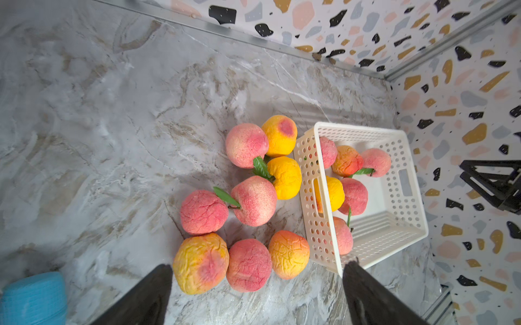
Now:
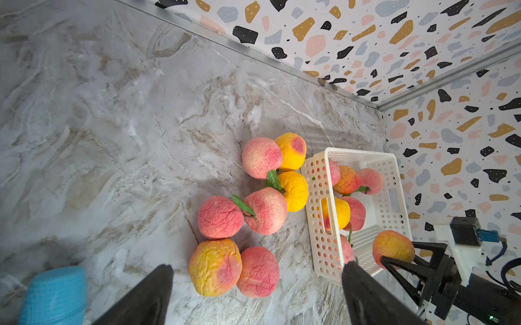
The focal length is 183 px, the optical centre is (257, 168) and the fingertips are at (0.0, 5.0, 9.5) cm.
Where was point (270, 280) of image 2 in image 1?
[259, 274]
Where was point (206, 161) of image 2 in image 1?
[187, 154]
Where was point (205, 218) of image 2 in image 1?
[184, 214]
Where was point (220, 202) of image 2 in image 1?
[200, 196]
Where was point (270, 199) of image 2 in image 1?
[255, 188]
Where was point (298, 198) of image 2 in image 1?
[289, 185]
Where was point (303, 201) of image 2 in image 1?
[296, 187]
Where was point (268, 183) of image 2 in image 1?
[257, 172]
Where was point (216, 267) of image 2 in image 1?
[196, 264]
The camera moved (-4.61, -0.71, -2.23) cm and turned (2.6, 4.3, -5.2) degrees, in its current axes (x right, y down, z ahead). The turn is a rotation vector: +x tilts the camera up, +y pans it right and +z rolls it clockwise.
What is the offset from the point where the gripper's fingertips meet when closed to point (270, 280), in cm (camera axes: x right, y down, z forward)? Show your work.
Same point in image 1: (259, 274)
Lens distortion: small
Without the rotation = (259, 274) rotated by (-2.6, -4.3, 5.2) degrees = (235, 285)
Disparity in x = 235 - 270 = -35 px
Pixels from centre = 235 - 257 = -22 px
Depth = (focal length * move right - pixels from centre * move ahead) / disparity = (183 * (-4.61) - (-22) * (-2.23)) / (-35) = (-843.63 - 49.06) / (-35) = -892.69 / (-35) = 25.5 cm
Right of the camera ≈ 1.8 cm
Down from the camera ≈ 14.6 cm
Offset = (right, down, depth) - fingertips = (1.8, 14.6, 25.5) - (0.0, 5.0, 9.5) = (1.8, 9.6, 16.0) cm
Between the fingers? no
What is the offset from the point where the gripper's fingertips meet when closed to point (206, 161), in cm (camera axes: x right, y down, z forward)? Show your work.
Same point in image 1: (187, 154)
Lens distortion: small
Without the rotation = (187, 154) rotated by (-2.6, -4.3, 5.2) degrees = (172, 155)
Disparity in x = 172 - 206 = -34 px
Pixels from centre = 172 - 257 = -85 px
Depth = (focal length * move right - pixels from centre * move ahead) / disparity = (183 * (-4.61) - (-85) * (-2.23)) / (-34) = (-843.63 - 189.55) / (-34) = -1033.18 / (-34) = 30.4 cm
Right of the camera = (x - centre x) * depth / focal length = (206 - 257) * 30.4 / 183 = -8.5 cm
Down from the camera = (y - centre y) * depth / focal length = (161 - 168) * 30.4 / 183 = -1.2 cm
Offset = (right, down, depth) - fingertips = (-8.5, -1.2, 30.4) - (0.0, 5.0, 9.5) = (-8.5, -6.2, 20.9) cm
Between the fingers? no
